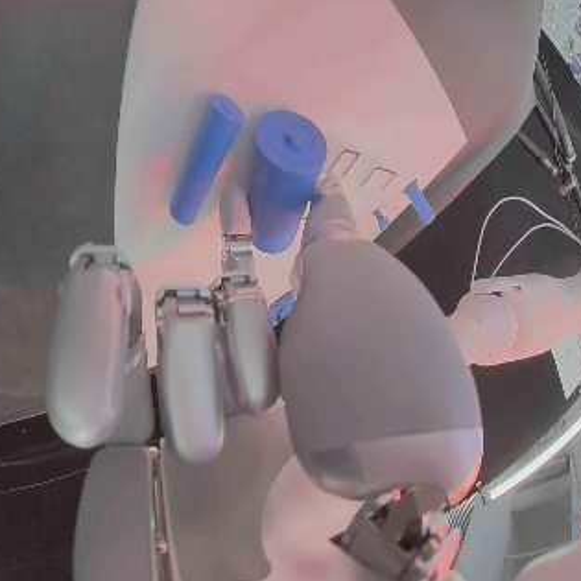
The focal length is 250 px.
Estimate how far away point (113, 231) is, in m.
0.11
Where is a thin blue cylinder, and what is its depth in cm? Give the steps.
Pixel: (207, 157)
Opposite edges: (181, 224), (230, 100)
Size in pixels = sqrt((230 - 181)^2 + (224 - 100)^2) = 133 px
Actual size ≈ 4.8 cm
Distance from the camera = focal length * actual size / size in pixels = 250 * 4.8 / 133 = 9.0 cm
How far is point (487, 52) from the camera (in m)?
0.14
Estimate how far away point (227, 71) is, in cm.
7.8
